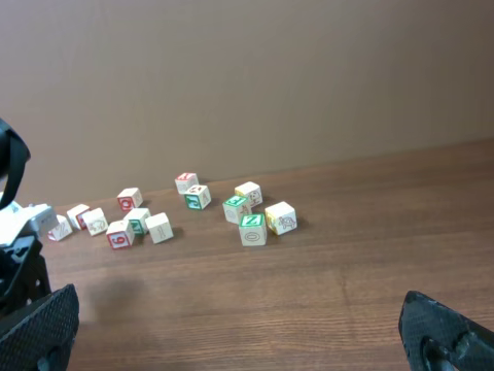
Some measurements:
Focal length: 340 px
Measured left/right from the fingertips, the mostly plain white cube at (159, 226) sits 11.7 centimetres to the left.
Along the gripper's pointing direction, the mostly plain white cube at (159, 226) lies ahead of the fingertips by 33.7 centimetres.
Measured from the fingertips, the dog cube at (280, 212) is 34.8 centimetres away.
